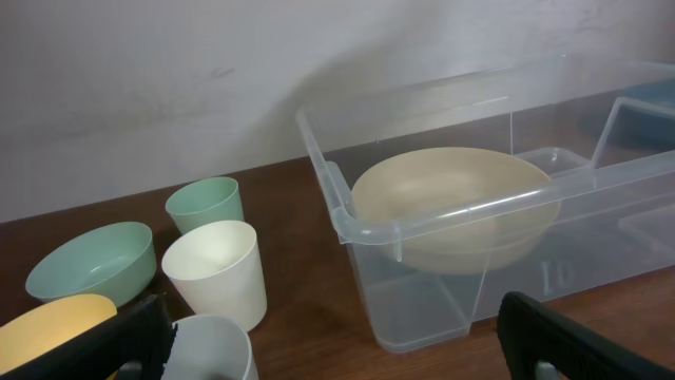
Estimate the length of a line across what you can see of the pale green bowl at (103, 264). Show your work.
Physical size ≈ 11.9 cm
Edge pixels: (38, 264), (155, 264)
Size in the image = 155 - 38 = 117 px
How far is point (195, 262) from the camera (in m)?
0.304
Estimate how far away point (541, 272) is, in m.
0.259
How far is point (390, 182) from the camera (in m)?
0.413
